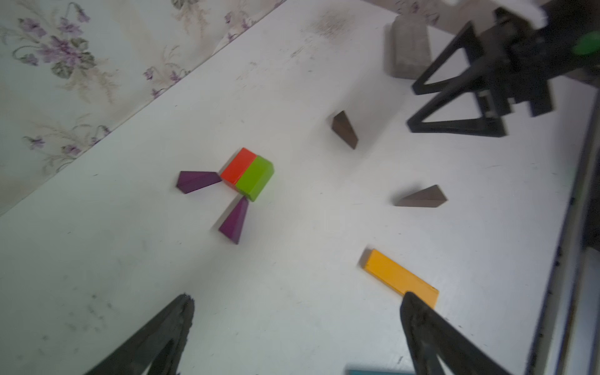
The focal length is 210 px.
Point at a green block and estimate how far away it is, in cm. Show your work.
Position in the image: (251, 184)
Edges: (243, 194), (267, 160)
Span in the image = √((267 − 243)² + (194 − 160)²) = 42 px
Real span ≈ 6.2 cm
Depth = focal length × real span ÷ span in the image = 210 × 6.2 ÷ 42 = 31.0 cm
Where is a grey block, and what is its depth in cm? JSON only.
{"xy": [411, 55], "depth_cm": 42.5}
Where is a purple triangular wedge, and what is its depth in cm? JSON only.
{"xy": [192, 181], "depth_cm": 32.6}
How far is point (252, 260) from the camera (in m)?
0.301
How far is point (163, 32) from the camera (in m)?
0.423
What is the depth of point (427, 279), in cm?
28.7
